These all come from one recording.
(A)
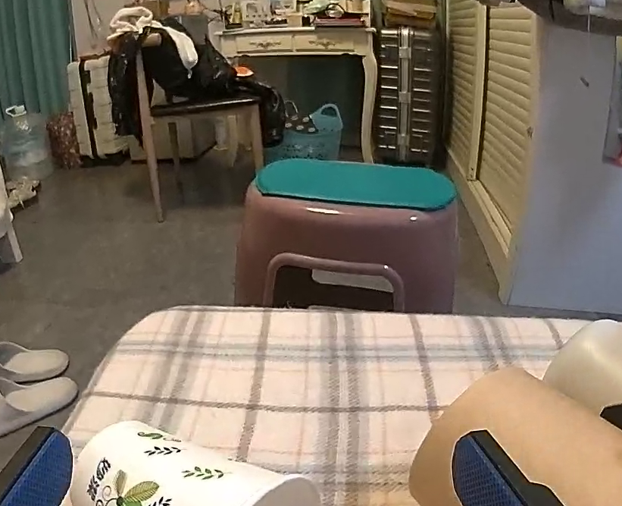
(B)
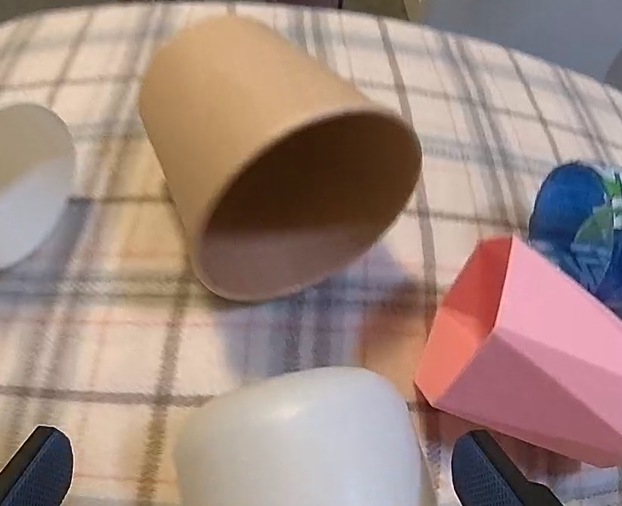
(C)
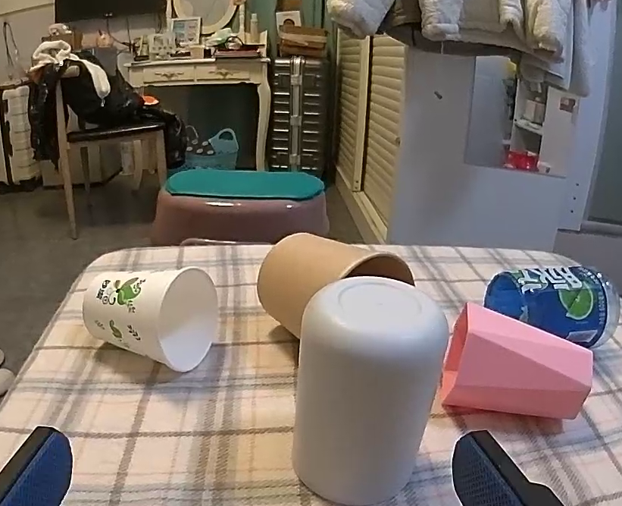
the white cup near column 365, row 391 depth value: 19 cm
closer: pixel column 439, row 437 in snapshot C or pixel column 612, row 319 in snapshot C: pixel column 439, row 437 in snapshot C
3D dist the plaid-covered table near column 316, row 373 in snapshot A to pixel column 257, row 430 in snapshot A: 5 cm
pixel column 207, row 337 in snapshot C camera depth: 33 cm
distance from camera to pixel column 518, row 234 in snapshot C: 145 cm
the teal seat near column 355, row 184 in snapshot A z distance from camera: 70 cm
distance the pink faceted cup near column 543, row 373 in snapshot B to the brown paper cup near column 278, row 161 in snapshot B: 14 cm
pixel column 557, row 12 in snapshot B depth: 101 cm
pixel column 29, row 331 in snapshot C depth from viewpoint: 117 cm
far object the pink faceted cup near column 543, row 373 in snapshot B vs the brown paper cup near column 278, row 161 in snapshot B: the brown paper cup
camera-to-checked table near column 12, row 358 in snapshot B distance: 16 cm
